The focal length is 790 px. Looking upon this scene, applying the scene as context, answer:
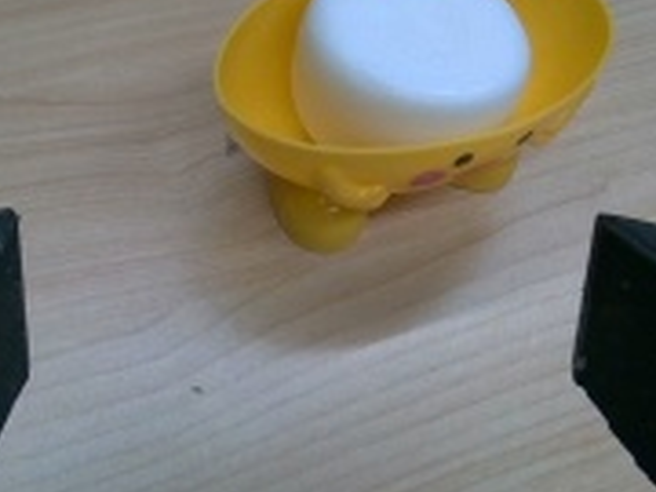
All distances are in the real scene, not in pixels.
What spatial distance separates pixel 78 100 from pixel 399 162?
0.401ft

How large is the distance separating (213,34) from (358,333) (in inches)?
5.11

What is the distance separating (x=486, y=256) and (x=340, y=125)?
7.5 cm

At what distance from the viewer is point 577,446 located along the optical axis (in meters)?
0.232

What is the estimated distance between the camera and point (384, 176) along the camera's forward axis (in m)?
0.212

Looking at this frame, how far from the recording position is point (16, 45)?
10.72 inches

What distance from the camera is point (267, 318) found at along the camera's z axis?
0.767ft

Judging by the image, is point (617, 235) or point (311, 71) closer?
point (617, 235)

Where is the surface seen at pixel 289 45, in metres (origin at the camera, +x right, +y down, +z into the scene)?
(-0.012, -0.060, 0.236)

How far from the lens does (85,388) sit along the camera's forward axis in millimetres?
212

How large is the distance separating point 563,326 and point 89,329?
142mm

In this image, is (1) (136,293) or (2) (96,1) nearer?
(1) (136,293)

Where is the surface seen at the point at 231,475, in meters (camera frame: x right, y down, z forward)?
(-0.026, 0.060, 0.208)

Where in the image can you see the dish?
[552, 78]

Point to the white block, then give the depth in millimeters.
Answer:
(410, 52), 212 millimeters

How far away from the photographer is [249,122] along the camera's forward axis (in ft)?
0.659

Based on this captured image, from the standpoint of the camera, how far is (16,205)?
0.779ft

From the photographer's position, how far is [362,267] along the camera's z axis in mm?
250
